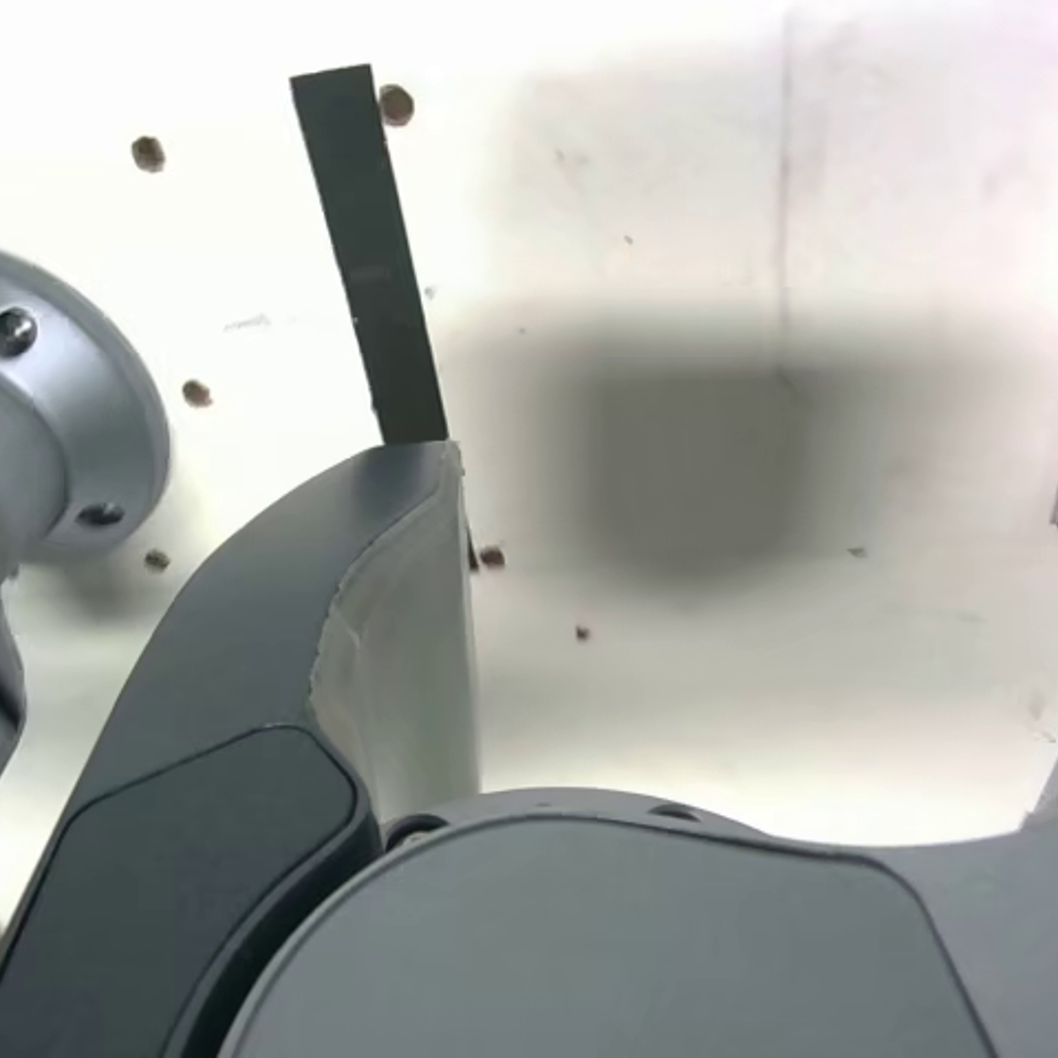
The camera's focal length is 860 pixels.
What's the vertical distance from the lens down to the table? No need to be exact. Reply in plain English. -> The camera is at 218 mm.
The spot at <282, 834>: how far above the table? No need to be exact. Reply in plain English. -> It's 181 mm up.
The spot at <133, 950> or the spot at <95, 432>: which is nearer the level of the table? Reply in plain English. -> It's the spot at <95, 432>.
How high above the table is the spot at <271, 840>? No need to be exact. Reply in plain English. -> Its height is 181 mm.
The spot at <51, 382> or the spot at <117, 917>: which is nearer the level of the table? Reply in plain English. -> It's the spot at <51, 382>.
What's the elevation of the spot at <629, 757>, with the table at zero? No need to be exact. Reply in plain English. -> Its height is 0 mm.
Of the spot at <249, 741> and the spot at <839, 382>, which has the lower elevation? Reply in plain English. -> It's the spot at <839, 382>.
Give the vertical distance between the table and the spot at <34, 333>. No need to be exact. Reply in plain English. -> Its height is 15 mm.
